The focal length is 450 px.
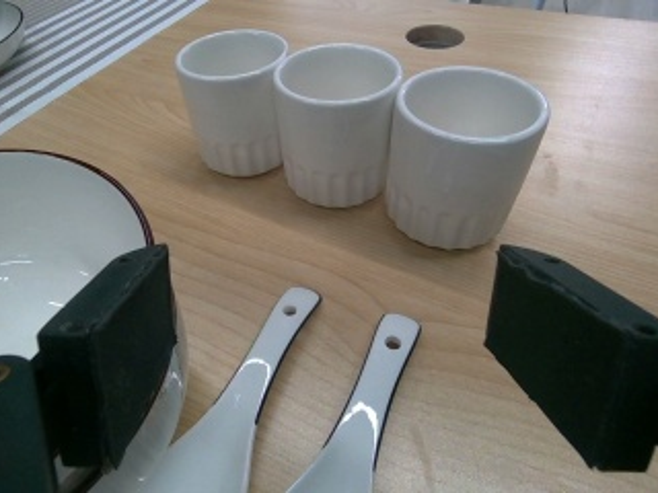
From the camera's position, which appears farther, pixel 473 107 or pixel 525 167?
pixel 473 107

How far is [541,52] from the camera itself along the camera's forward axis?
37.4cm

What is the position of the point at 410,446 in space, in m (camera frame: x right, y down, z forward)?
(0.030, 0.074, 0.168)

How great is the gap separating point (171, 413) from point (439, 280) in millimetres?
139

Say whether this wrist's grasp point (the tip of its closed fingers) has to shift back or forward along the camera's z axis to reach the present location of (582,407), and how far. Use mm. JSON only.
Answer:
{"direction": "back", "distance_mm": 38}

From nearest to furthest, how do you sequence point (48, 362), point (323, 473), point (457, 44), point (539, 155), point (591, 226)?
point (48, 362), point (323, 473), point (591, 226), point (539, 155), point (457, 44)

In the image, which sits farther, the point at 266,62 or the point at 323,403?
the point at 266,62

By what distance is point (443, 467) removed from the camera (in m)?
0.163

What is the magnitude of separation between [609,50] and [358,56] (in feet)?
0.827

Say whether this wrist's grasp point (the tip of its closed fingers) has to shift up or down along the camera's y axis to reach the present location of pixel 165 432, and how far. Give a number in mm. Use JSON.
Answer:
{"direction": "down", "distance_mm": 50}

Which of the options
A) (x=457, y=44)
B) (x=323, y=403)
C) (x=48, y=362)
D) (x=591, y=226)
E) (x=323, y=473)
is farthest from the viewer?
(x=457, y=44)

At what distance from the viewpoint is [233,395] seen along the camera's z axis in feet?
0.550

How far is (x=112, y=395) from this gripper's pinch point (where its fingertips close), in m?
0.059

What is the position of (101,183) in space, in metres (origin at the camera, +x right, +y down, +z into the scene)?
(-0.071, -0.020, 0.134)

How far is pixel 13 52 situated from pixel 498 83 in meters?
0.401

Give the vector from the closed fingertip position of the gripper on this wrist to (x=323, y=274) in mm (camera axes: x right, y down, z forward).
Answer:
(-2, 7, 109)

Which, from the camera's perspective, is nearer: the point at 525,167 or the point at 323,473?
the point at 323,473

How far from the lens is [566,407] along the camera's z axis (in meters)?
0.078

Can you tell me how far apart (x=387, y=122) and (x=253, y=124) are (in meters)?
0.073

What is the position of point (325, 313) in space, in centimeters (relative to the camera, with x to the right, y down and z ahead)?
(-0.2, 3.1, 20.7)

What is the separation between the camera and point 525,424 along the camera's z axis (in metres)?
0.174

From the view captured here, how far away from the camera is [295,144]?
226 millimetres

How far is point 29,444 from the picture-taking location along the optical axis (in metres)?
0.047

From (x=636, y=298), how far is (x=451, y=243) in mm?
84

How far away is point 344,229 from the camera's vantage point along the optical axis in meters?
0.243

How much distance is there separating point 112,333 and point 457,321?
16.6cm

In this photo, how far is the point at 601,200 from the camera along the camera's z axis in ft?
0.840
